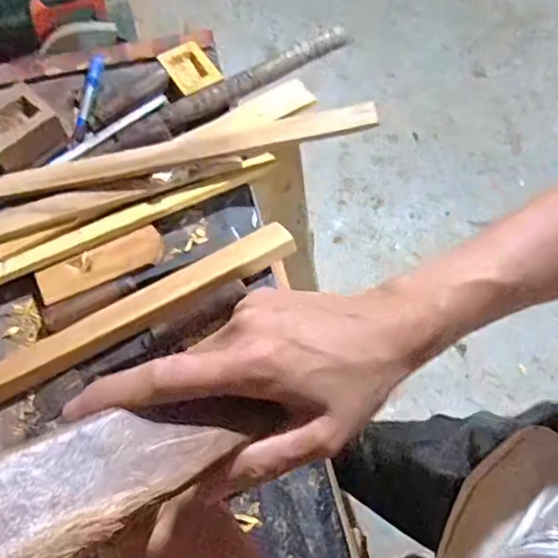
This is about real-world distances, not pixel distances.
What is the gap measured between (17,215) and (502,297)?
63.6 cm

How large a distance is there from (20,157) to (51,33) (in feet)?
2.02

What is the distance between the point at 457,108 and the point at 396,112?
0.19 metres

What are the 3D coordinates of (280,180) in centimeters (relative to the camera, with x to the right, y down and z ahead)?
(0.3, -17.4, 96.0)

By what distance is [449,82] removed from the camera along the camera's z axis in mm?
1692

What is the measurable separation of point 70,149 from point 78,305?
254mm

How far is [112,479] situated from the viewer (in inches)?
8.16

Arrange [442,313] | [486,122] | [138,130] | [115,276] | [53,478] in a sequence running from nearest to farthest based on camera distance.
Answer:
[53,478]
[442,313]
[115,276]
[138,130]
[486,122]

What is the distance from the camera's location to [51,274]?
687 millimetres

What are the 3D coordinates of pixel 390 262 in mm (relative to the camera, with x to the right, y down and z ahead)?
(302, -45, 1458)

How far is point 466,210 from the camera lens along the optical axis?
1.49m

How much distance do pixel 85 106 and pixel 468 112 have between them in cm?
121.7

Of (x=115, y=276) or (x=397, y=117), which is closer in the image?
(x=115, y=276)

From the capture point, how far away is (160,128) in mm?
755

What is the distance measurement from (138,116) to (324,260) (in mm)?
767

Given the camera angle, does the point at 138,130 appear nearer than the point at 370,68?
Yes

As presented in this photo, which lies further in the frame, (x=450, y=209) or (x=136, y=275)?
(x=450, y=209)

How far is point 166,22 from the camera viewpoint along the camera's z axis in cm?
189.1

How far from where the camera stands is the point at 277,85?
79.5 cm

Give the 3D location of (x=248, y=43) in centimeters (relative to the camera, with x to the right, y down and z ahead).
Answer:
(-10.6, -81.6, 191.4)

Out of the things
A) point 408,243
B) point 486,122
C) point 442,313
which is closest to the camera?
point 442,313

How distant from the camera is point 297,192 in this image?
99.3 centimetres

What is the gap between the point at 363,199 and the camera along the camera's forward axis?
1.52 metres
